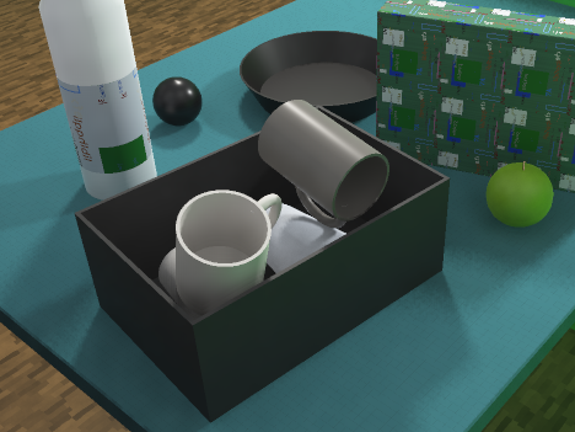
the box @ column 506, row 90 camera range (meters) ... 0.898
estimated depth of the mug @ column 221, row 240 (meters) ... 0.738
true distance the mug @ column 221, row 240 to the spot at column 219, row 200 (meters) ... 0.062
